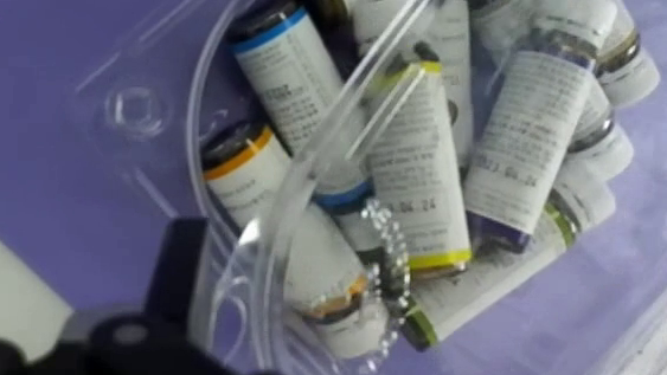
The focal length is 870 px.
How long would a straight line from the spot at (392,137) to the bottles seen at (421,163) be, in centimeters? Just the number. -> 1.1
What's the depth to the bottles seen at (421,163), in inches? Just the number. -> 9.6
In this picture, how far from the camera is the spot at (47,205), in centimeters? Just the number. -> 24.0
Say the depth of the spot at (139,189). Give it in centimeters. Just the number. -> 24.9
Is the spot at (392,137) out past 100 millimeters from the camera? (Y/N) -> Y
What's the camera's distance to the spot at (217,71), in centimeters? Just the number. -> 25.3
